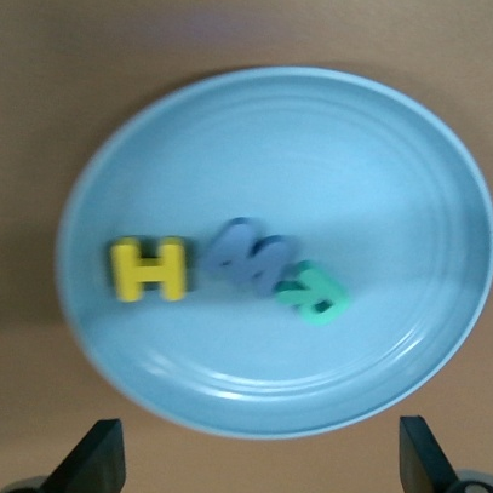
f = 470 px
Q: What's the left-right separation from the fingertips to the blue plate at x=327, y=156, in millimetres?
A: right 26 mm
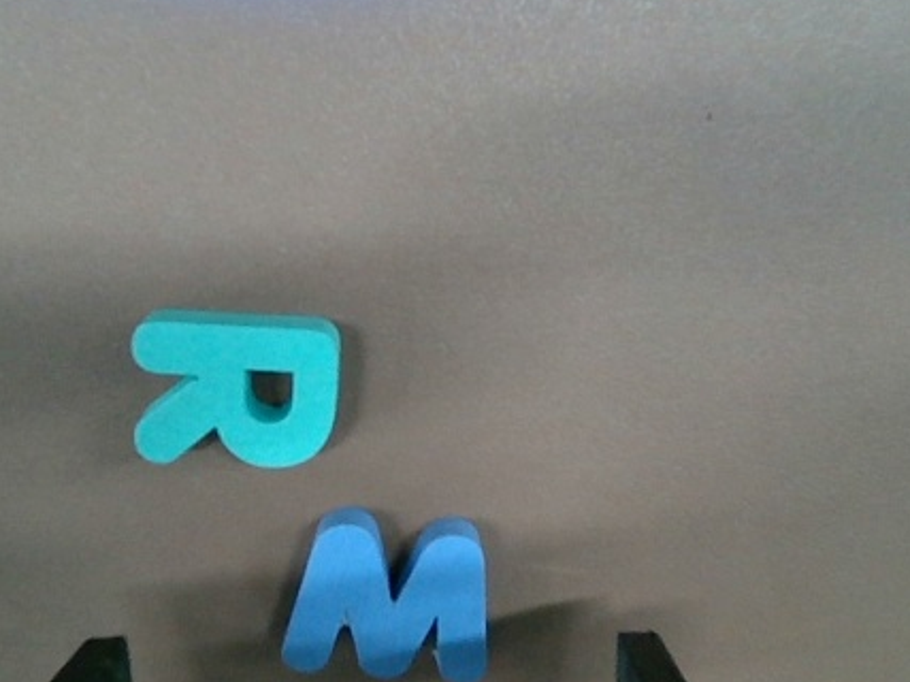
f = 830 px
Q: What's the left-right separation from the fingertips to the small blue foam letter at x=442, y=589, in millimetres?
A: right 13 mm
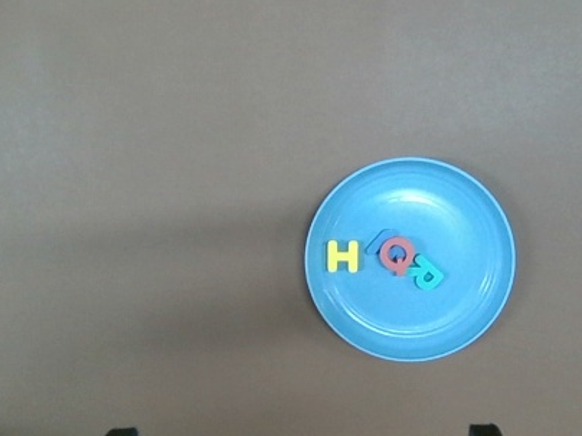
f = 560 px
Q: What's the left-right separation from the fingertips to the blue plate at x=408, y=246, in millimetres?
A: right 76 mm
